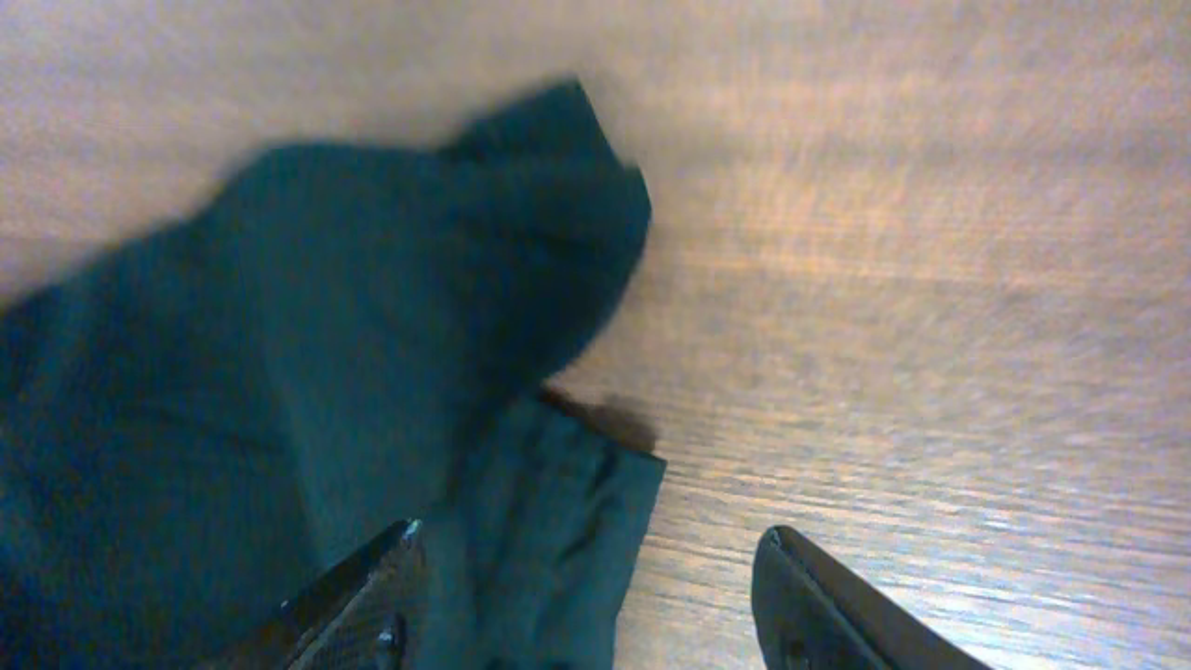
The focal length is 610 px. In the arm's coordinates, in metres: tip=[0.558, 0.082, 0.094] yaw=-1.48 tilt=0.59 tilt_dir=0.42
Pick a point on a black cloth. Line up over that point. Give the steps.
Black cloth: pixel (270, 380)
Where the gripper would land: (656, 481)
Error right in the image ≈ -0.144 m
Error up in the image ≈ 0.032 m
Image right, in the arm's axes = (cos(yaw), sin(yaw)) = (cos(-1.48), sin(-1.48)) = (0.091, -0.996)
Image up, in the arm's axes = (-sin(yaw), cos(yaw)) = (0.996, 0.091)
Move = error right × image right + error up × image up = -0.144 × (0.091, -0.996) + 0.032 × (0.996, 0.091) = (0.019, 0.146) m
Target = tip + move = (0.558, 0.082) + (0.019, 0.146) = (0.577, 0.228) m
Distance to move = √(0.019² + 0.146²) = 0.147 m
Lined up before the move (within 0.02 m)? 0.147 ≥ 0.02, so no
